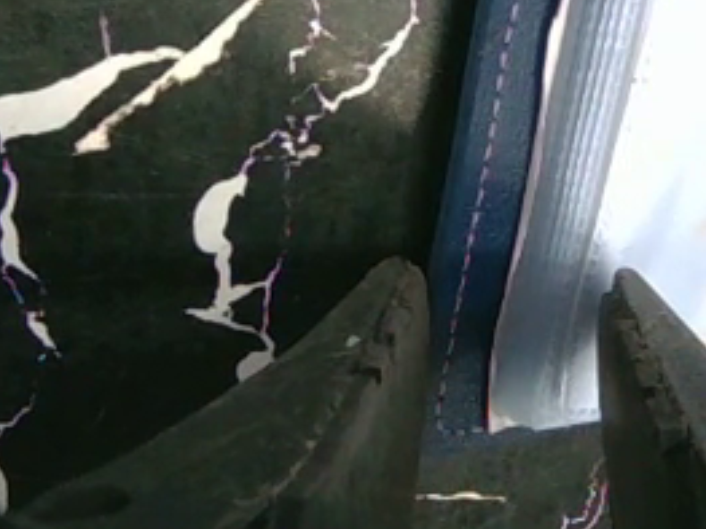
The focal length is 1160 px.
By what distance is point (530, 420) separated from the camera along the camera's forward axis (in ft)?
0.519

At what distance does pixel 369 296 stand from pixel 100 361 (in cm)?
3.2

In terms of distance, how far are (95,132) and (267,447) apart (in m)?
0.052

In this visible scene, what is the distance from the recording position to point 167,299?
0.459 ft

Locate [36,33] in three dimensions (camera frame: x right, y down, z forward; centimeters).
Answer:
(-3.2, -2.4, 12.2)

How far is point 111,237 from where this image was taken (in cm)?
13.4

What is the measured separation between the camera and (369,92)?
0.140 meters

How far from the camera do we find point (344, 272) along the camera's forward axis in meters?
0.148

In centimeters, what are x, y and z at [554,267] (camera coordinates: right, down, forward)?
(2.6, 0.0, 14.8)

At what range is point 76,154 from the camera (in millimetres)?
129

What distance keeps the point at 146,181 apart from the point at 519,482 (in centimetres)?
7.5

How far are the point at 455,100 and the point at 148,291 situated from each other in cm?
4.3

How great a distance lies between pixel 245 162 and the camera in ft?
0.449

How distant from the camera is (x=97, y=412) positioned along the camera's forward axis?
0.142 metres

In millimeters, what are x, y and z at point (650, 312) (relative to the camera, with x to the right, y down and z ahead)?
(32, 5, 122)

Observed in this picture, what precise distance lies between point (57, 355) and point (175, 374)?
0.014m

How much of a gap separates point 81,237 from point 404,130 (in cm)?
3.9

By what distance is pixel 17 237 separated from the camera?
0.130m
